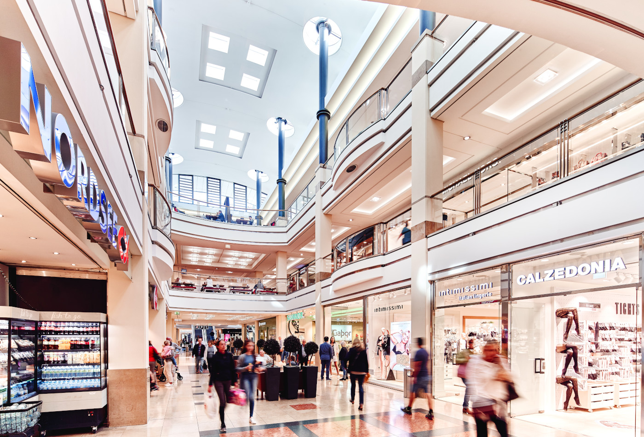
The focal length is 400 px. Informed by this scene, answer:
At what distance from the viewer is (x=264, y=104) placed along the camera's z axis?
24547mm

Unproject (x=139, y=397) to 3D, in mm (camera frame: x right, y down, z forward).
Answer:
(-3296, 3229, 7289)

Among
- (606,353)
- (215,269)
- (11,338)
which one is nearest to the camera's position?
(11,338)

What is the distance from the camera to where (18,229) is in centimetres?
521

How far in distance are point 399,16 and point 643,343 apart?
43.3ft

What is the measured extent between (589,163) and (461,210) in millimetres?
3198

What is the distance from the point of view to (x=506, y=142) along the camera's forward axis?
11492 mm

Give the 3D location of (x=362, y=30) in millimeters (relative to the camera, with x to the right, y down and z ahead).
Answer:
(1902, -8902, 19062)

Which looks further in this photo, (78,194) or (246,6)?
(246,6)

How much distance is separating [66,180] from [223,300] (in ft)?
67.8

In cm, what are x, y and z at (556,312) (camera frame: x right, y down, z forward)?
(418, 167, 719)

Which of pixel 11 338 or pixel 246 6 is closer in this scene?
pixel 11 338

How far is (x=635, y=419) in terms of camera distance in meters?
5.57

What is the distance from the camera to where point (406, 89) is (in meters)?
11.9

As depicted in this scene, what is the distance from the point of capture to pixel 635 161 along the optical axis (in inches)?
219

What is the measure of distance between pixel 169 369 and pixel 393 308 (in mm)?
7506

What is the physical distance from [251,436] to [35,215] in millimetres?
4448

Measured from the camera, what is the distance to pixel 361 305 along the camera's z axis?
14.9 meters

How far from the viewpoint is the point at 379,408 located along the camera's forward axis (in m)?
8.49

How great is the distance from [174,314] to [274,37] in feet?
58.9

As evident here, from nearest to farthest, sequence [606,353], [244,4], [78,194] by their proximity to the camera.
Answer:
1. [78,194]
2. [606,353]
3. [244,4]

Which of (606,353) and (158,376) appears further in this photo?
(158,376)

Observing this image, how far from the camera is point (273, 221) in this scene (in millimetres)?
25297
